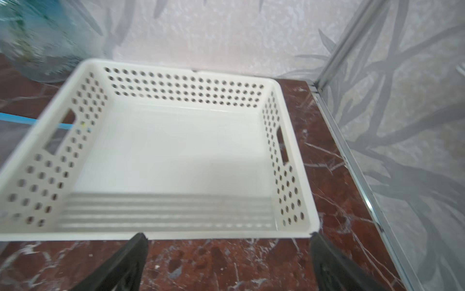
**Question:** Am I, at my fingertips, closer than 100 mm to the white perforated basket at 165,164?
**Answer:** No

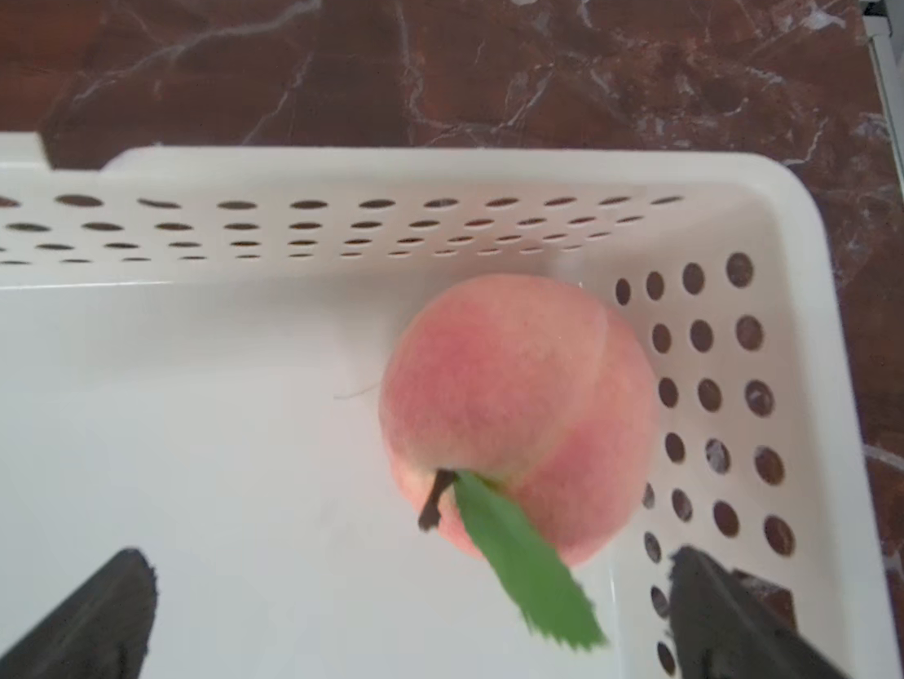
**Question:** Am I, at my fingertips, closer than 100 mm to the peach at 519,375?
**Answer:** Yes

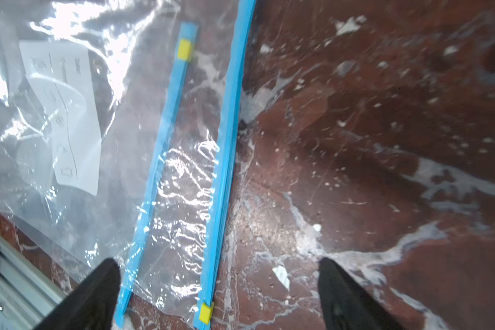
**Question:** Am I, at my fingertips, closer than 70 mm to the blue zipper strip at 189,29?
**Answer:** No

